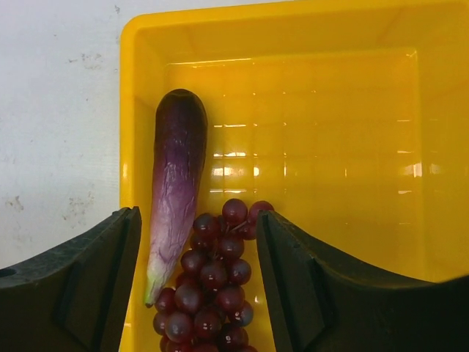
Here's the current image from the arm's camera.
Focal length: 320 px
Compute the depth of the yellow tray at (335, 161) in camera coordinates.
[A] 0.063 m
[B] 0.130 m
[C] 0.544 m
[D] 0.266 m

[D] 0.266 m

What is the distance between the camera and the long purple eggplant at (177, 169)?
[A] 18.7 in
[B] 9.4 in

[B] 9.4 in

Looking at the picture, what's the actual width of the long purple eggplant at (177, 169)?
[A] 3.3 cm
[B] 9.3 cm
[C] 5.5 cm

[A] 3.3 cm

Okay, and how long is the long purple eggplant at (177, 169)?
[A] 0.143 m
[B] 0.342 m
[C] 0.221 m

[A] 0.143 m

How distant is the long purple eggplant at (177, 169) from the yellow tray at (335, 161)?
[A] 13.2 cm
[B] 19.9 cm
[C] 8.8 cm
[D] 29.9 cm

[A] 13.2 cm

